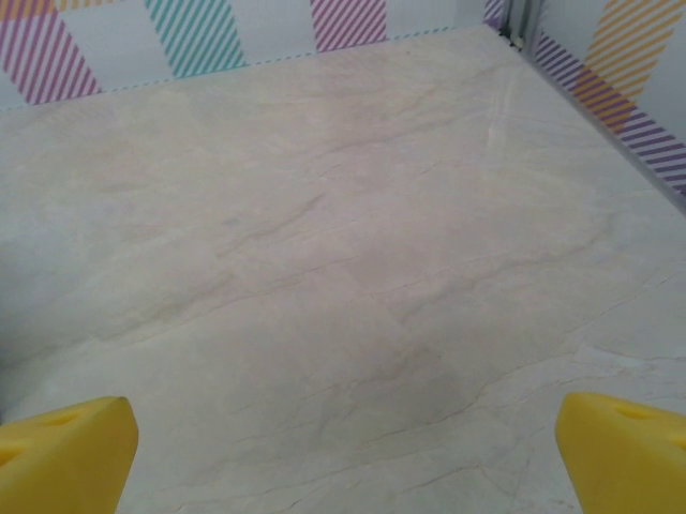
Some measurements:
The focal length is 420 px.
> Is the point at (652, 217) more distant from the camera than 20 cm?
yes
> Estimate depth: the point at (535, 246).
I'd say 28.2 cm.
> the depth at the point at (291, 153)?
37.2 cm, roughly.
> How far is it from the point at (226, 261) over to the point at (429, 397)?
I get 16.4 cm.
> What distance separates the point at (19, 71) from the camera?
46.8 cm.
> From where this photo was taken, how far away is the point at (226, 261)?
I'd estimate 29.8 cm.
> camera to the point at (429, 397) distance pls
Approximately 22.3 cm.
